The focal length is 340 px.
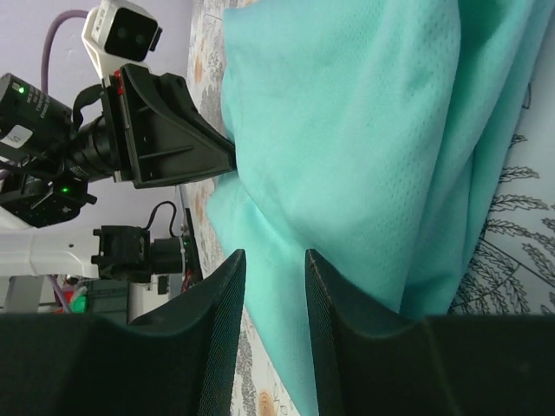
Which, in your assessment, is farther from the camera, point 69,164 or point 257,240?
point 69,164

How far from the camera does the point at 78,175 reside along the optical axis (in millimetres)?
345

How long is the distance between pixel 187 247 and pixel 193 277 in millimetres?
54

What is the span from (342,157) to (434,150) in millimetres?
34

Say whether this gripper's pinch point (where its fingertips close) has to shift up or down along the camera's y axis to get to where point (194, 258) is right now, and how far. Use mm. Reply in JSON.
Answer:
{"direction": "down", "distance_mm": 57}

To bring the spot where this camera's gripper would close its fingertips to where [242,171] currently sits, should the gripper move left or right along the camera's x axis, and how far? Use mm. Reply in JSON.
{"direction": "left", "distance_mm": 20}

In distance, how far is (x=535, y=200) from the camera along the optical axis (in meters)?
0.082

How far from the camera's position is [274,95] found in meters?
0.170

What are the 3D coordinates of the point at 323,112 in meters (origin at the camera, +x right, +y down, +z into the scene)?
(0.018, -0.039, 0.134)

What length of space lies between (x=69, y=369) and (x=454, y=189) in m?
0.096

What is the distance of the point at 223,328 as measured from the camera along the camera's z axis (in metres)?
0.088

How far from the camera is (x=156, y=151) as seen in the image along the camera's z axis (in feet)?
0.915

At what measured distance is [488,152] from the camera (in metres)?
0.089

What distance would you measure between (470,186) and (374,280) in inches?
1.51

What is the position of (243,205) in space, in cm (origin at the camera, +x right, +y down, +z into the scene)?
(-2.2, -0.4, 21.4)

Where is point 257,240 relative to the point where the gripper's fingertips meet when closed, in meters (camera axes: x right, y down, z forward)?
(-0.010, -0.003, 0.043)

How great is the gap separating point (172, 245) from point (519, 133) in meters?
0.540

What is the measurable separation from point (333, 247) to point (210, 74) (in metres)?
0.394

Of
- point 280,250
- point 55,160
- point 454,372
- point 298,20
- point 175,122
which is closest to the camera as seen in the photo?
point 454,372

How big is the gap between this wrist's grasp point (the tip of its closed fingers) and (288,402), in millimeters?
125

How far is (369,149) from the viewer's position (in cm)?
10.3

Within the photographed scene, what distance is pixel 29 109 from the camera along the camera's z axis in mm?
278

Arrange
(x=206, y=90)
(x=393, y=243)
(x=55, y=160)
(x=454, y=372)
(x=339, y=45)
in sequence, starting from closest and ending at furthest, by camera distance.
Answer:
(x=454, y=372)
(x=393, y=243)
(x=339, y=45)
(x=55, y=160)
(x=206, y=90)

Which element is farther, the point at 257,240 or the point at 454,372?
the point at 257,240

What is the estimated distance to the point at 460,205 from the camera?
9.4cm

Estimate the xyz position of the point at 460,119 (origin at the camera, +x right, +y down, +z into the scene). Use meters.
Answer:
(0.047, -0.024, 0.086)

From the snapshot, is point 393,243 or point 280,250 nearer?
point 393,243
